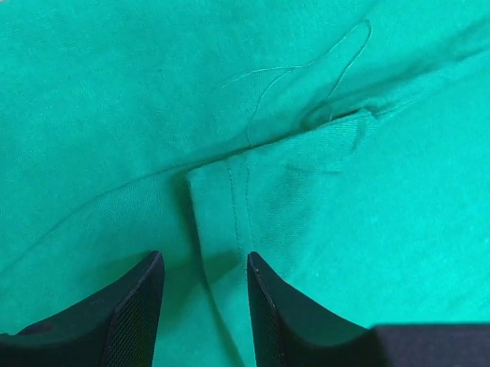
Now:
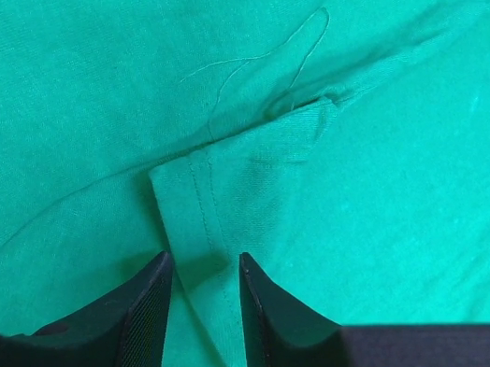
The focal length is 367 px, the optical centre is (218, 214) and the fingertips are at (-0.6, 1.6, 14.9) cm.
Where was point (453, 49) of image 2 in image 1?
out of view
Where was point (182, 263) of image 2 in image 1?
[210, 267]
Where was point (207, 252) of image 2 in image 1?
[236, 257]
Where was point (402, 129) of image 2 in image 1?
[437, 144]
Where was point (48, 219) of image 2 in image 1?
[85, 215]
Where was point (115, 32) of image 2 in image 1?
[163, 35]
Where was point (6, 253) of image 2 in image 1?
[43, 245]
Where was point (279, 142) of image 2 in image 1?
[316, 151]
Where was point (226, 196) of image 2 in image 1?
[260, 202]
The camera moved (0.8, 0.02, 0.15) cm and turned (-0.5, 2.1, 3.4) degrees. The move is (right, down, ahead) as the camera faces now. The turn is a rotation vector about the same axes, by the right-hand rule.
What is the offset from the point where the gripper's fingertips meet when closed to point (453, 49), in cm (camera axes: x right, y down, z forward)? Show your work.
Same point in image 1: out of view, so can't triangulate
Estimated depth ≈ 18.7 cm
Right of the camera ≈ 12.1 cm
Down from the camera ≈ -8.6 cm
Offset = (right, down, depth) - fingertips = (12.1, -8.6, 18.7) - (-0.6, 1.6, 14.9) = (12.7, -10.2, 3.8) cm
Between the fingers? no
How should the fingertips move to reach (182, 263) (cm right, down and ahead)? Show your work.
Same point in image 1: (210, 267)
Lens distortion: small
Corrected for the turn = (210, 267) rotated by (0.5, -2.1, -3.4) degrees = (200, 265)
Parallax in x = 200 - 182 = 18 px
Pixels from centre = 200 - 218 = -18 px
Depth = (focal length × move right - pixels from centre × move ahead) / parallax = (367 × 0.8 - (-18) × 0.15) / 18 = (293.6 - (-2.7)) / 18 = 296.3 / 18 = 16.5 cm
Right of the camera = (x - centre x) × depth / focal length = (182 - 218) × 16.5 / 367 = -1.6 cm
Down from the camera = (y - centre y) × depth / focal length = (263 - 214) × 16.5 / 367 = 2.2 cm
Offset = (right, down, depth) - fingertips = (-1.6, 2.2, 16.5) - (-0.6, 1.6, 14.9) = (-1.0, 0.6, 1.6) cm
Between the fingers? maybe
